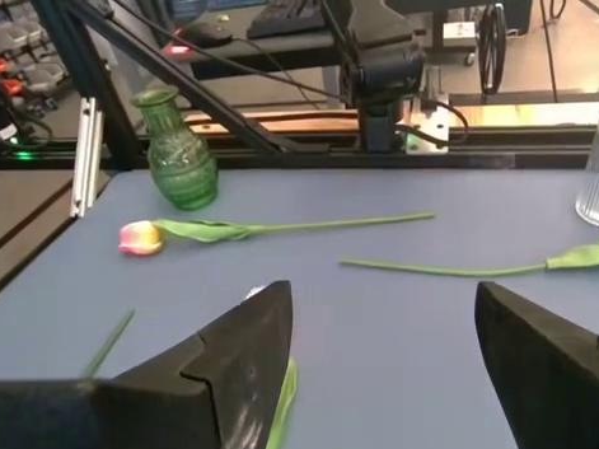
Which of the gripper's sides, right or left, faces the green vase from the wrist camera's view?
[A] left
[B] right
A
To tow the green vase toward the nearer side edge of the picture, do you pull it left?
[A] no
[B] yes
B
